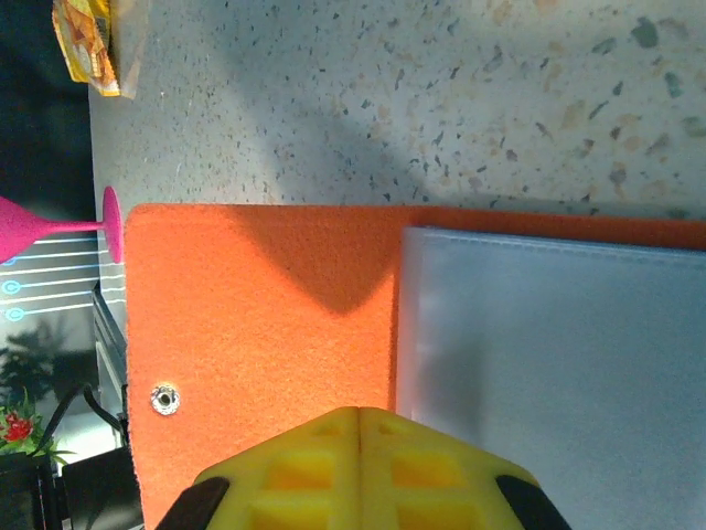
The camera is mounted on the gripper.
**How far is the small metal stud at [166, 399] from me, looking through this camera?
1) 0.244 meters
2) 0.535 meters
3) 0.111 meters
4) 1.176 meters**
3

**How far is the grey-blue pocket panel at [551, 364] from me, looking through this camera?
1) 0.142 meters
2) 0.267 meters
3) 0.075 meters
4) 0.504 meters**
3

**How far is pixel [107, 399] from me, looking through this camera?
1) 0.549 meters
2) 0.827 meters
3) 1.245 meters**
1

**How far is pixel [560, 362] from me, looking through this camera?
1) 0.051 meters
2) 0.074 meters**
2

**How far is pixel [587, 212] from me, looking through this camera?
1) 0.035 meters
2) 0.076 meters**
2

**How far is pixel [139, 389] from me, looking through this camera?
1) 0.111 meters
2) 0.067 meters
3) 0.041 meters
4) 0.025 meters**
1

